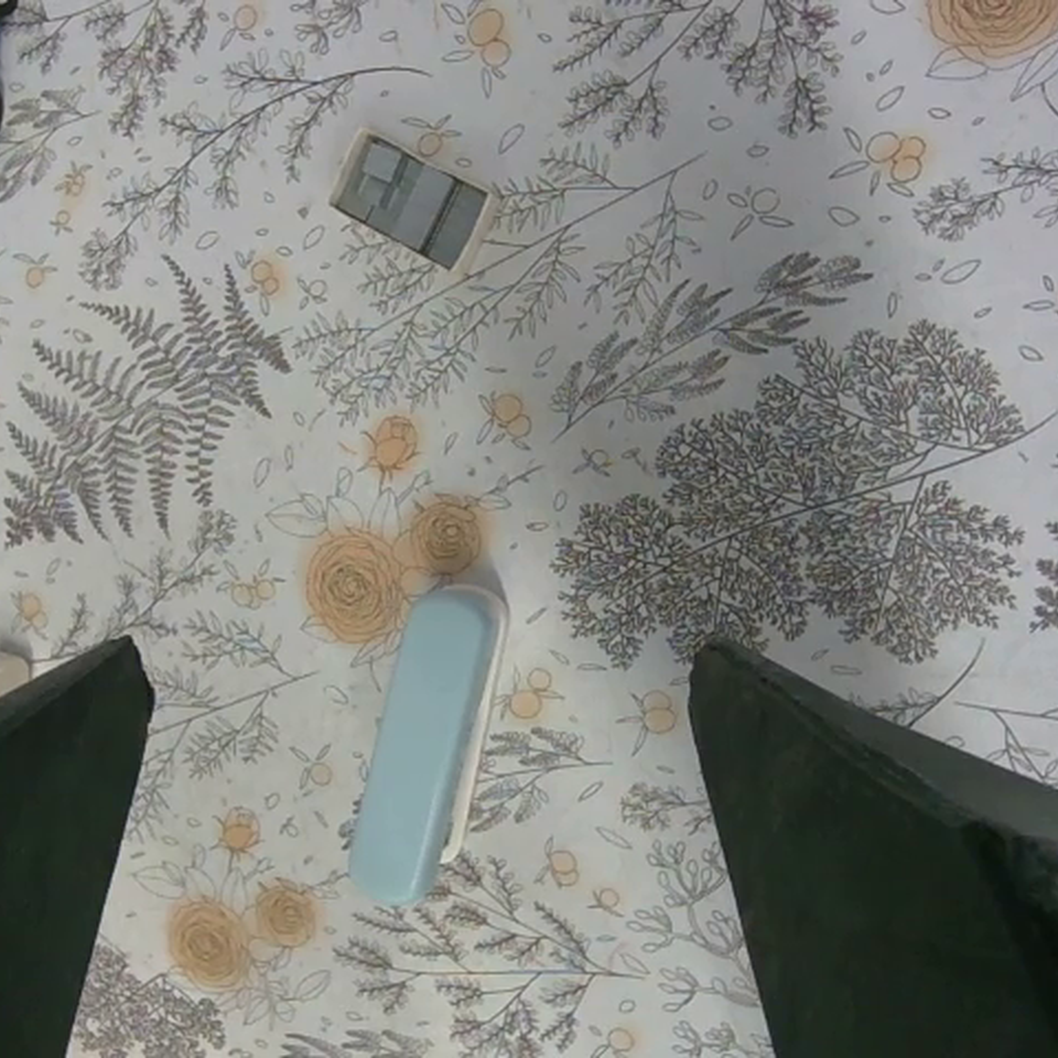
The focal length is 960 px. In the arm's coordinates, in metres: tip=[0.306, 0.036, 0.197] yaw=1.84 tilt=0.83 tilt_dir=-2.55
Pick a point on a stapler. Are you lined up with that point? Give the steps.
Stapler: pixel (426, 739)
Spot straight below the gripper: (605, 540)
Gap right in the image: about -0.051 m
Gap up in the image: about -0.063 m
Image right, in the arm's axes = (cos(yaw), sin(yaw)) = (cos(1.84), sin(1.84)) = (-0.266, 0.964)
Image up, in the arm's axes = (-sin(yaw), cos(yaw)) = (-0.964, -0.266)
Move = gap right * image right + gap up * image up = -0.051 * (-0.266, 0.964) + (-0.063) * (-0.964, -0.266) = (0.074, -0.032) m
New position = tip + move = (0.306, 0.036) + (0.074, -0.032) = (0.380, 0.004) m
Distance to move = sqrt(0.074^2 + (-0.032)^2) = 0.081 m
Lined up (within 0.02 m)? 0.081 >= 0.02, so no
